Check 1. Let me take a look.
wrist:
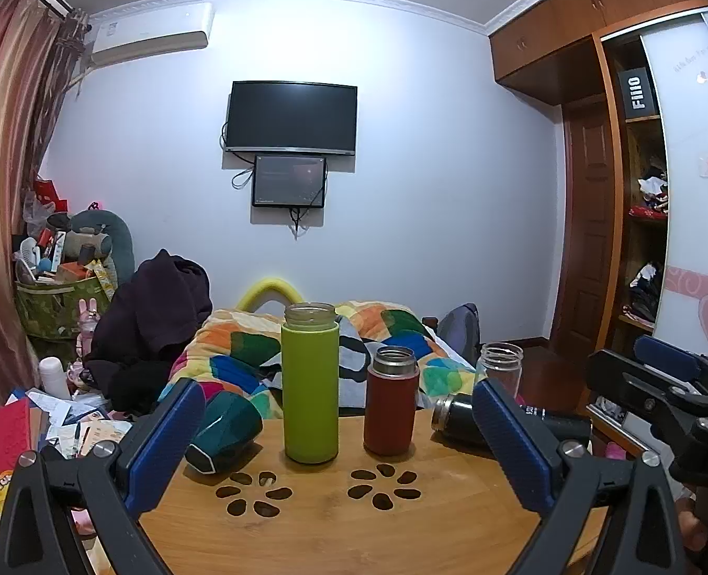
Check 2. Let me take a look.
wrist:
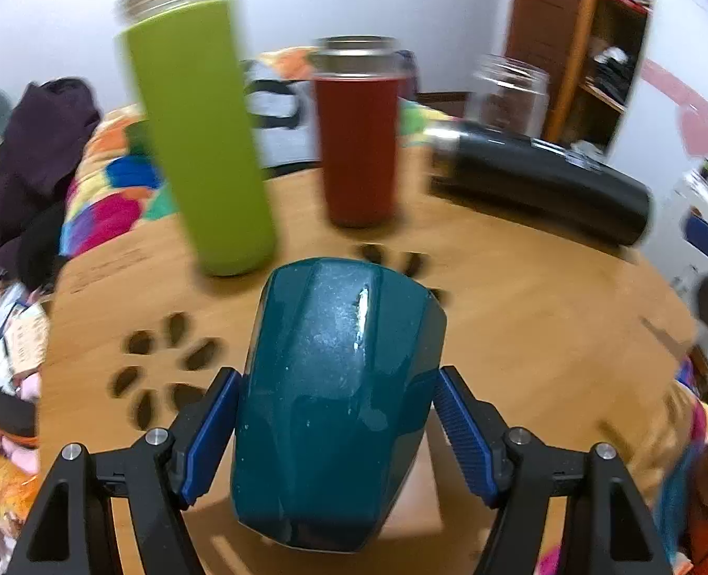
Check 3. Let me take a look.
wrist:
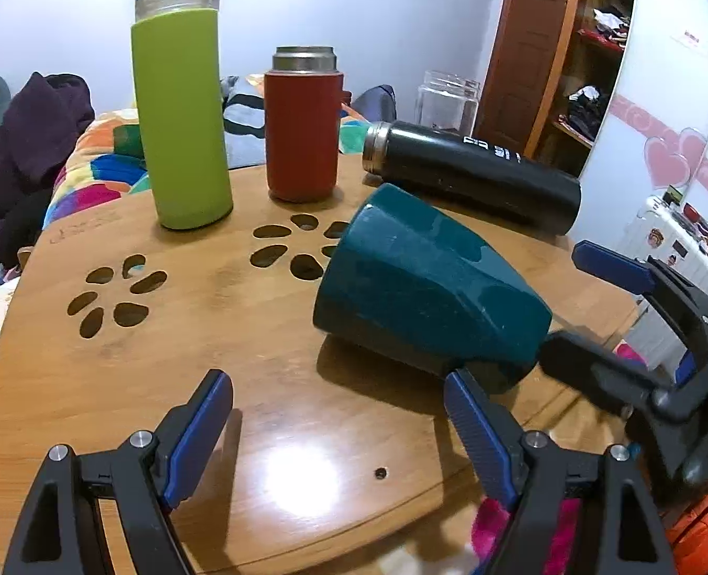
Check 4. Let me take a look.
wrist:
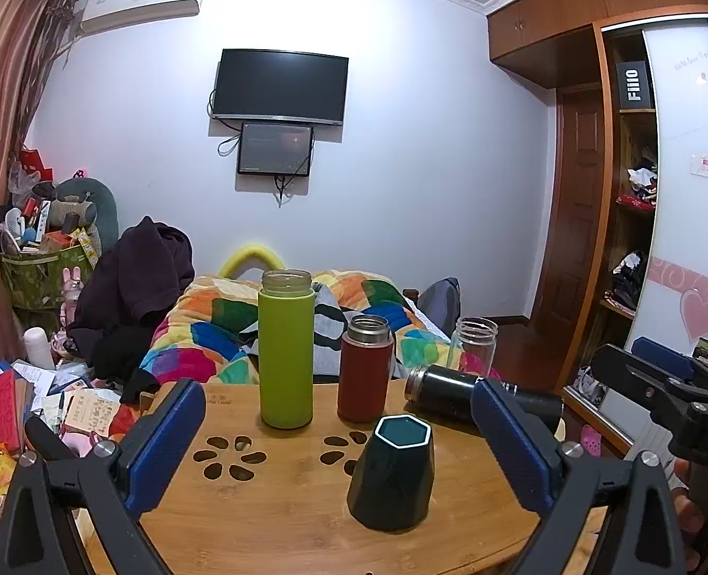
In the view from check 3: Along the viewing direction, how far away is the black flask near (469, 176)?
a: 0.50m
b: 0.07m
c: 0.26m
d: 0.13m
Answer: c
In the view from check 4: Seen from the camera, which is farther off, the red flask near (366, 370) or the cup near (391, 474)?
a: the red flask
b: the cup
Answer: a
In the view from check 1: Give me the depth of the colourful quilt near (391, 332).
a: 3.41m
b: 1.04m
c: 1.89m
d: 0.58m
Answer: b
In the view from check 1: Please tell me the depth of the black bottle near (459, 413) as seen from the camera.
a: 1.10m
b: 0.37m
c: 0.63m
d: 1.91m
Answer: b
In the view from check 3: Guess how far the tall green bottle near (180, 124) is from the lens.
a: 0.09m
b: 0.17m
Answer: b
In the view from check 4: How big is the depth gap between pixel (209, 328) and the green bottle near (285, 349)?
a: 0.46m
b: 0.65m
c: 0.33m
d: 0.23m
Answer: a
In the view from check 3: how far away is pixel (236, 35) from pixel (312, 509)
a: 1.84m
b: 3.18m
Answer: a
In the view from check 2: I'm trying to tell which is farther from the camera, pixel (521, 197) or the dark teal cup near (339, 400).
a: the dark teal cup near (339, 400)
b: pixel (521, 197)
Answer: b
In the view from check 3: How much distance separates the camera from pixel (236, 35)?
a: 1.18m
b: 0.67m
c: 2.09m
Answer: a
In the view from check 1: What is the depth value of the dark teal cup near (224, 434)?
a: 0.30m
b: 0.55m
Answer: a
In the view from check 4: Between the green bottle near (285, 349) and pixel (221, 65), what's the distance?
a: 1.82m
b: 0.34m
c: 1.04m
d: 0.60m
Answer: a
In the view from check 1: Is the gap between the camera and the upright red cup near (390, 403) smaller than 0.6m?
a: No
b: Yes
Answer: b
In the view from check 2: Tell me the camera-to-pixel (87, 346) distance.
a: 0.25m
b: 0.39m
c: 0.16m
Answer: c
